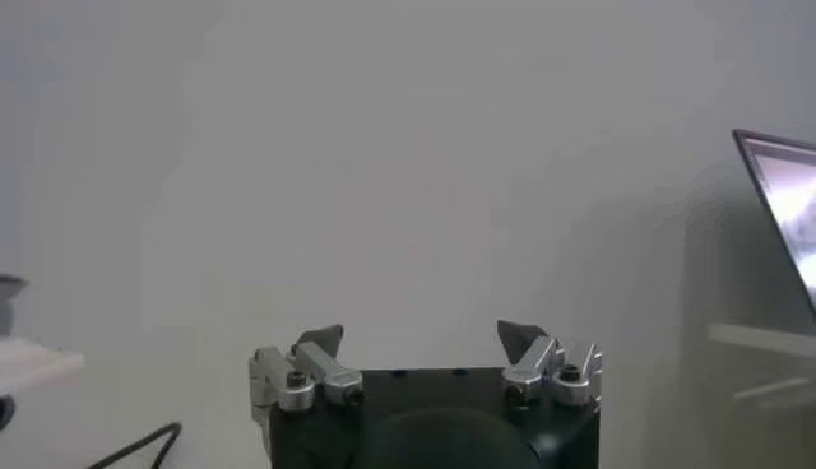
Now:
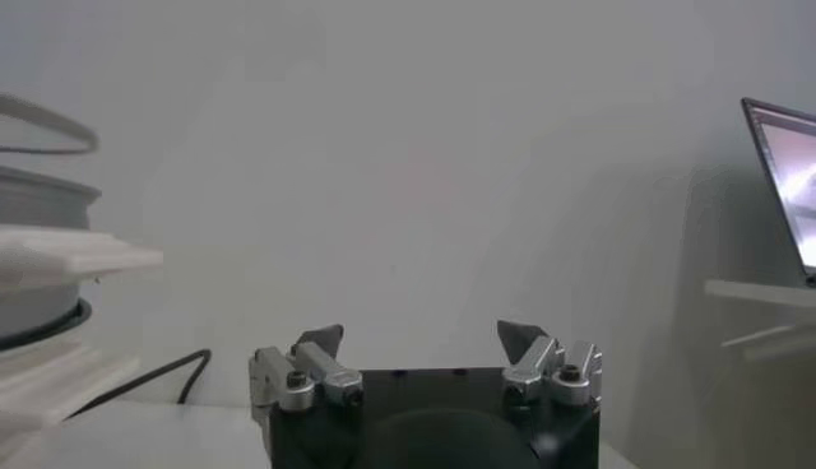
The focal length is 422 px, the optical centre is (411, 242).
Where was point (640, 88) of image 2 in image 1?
[627, 123]
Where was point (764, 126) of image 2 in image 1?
[758, 158]
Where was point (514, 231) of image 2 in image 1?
[503, 277]
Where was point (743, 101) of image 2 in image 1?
[735, 132]
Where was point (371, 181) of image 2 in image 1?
[351, 232]
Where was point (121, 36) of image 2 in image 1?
[91, 96]
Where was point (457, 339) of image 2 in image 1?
hidden
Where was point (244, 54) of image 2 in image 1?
[216, 108]
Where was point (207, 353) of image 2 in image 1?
[177, 427]
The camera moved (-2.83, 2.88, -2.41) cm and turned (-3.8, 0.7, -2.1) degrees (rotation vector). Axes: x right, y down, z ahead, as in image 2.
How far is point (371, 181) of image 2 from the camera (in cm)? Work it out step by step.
Same point in image 1: (351, 232)
Lens distortion: small
Corrected for the turn = (351, 232) rotated by (3.8, -0.7, 2.1) degrees = (346, 202)
Parallax in x = 346 − 371 = -25 px
Pixels from centre = 346 − 411 = -65 px
Depth = (focal length × move right − pixels from centre × move ahead) ÷ parallax = (422 × (-2.83) − (-65) × (-2.41)) ÷ (-25) = (-1194.26 − 156.65) ÷ (-25) = -1350.91 ÷ (-25) = 54.0 cm
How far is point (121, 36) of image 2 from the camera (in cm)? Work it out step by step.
Same point in image 1: (91, 96)
Lens distortion: small
Corrected for the turn = (91, 96) rotated by (3.8, -0.7, 2.1) degrees = (80, 50)
Parallax in x = 80 − 121 = -41 px
Pixels from centre = 80 − 411 = -331 px
Depth = (focal length × move right − pixels from centre × move ahead) ÷ parallax = (422 × (-2.83) − (-331) × (-2.41)) ÷ (-41) = (-1194.26 − 797.71) ÷ (-41) = -1991.97 ÷ (-41) = 48.6 cm
